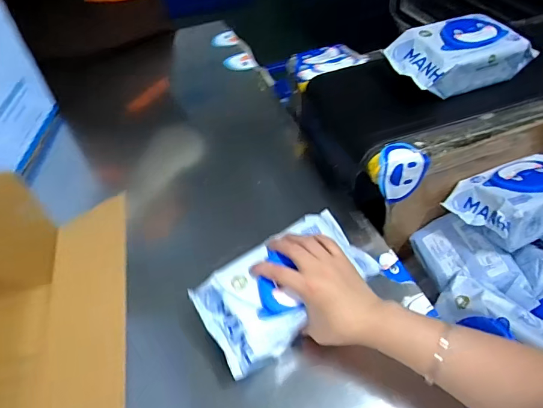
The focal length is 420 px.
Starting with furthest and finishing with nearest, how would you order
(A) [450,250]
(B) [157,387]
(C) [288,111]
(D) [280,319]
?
(C) [288,111] > (A) [450,250] > (B) [157,387] > (D) [280,319]

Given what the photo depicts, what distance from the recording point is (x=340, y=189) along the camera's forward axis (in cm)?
72.0

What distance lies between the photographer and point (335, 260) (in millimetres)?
482

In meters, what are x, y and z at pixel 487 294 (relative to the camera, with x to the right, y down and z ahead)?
(0.288, 0.120, 0.551)

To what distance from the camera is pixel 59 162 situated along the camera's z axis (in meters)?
0.864

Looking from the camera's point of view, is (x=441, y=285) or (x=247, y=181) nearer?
(x=441, y=285)

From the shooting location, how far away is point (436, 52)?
2.140 ft

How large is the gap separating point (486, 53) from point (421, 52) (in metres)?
0.104

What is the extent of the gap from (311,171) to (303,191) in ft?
0.140

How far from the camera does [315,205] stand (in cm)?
77.2

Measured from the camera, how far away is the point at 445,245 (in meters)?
0.687

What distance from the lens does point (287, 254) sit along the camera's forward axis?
48.3 centimetres

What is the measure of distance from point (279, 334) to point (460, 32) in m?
0.560

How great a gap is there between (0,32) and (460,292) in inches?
31.02

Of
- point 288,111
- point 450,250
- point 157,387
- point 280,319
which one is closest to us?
point 280,319

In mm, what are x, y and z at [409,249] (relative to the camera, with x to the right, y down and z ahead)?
(250, 82, 756)

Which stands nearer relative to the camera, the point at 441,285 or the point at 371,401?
the point at 371,401

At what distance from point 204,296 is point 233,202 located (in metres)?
0.457

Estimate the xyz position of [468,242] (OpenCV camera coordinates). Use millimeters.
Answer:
(319, 62, 675)

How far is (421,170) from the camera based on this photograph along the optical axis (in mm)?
609

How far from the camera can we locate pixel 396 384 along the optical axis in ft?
1.580

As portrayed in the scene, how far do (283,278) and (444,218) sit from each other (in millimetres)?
371
